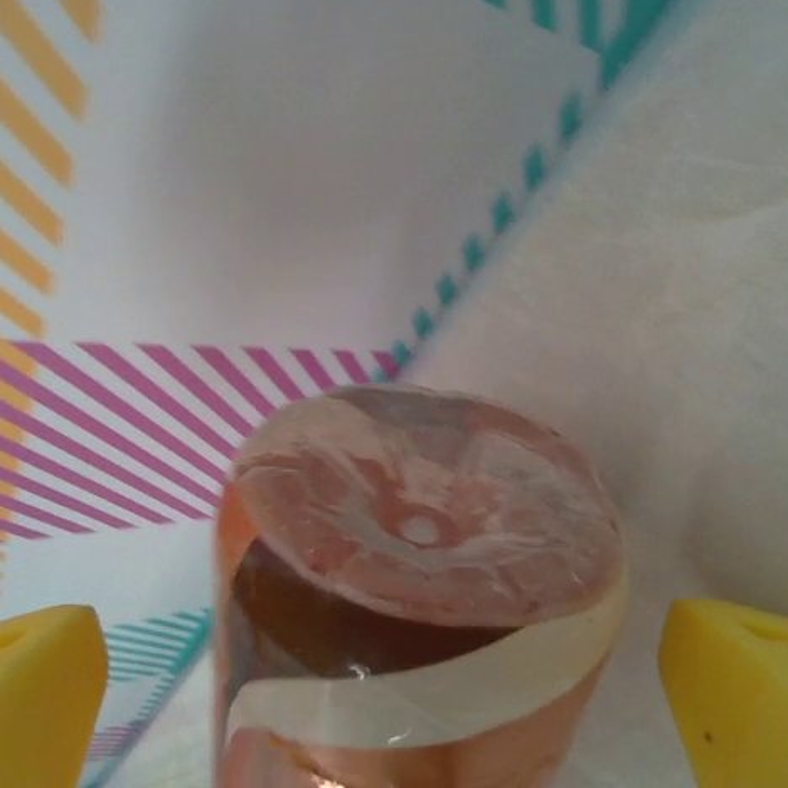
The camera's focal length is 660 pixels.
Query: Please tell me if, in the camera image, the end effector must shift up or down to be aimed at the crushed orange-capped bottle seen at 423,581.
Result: up
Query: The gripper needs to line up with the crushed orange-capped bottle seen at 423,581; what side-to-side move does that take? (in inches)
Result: 0.2 in right
